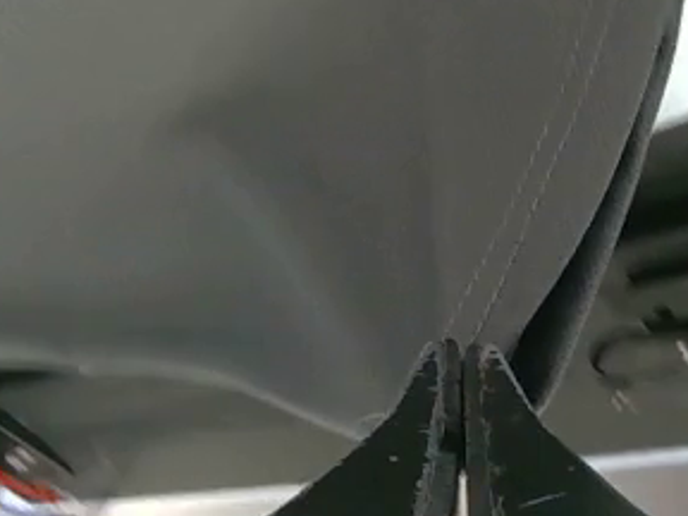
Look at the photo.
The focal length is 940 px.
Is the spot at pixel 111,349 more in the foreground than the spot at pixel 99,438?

yes

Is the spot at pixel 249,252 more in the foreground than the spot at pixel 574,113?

no

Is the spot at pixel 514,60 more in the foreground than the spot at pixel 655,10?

no

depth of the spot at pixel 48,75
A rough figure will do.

32 centimeters

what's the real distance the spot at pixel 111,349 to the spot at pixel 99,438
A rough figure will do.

17 centimeters

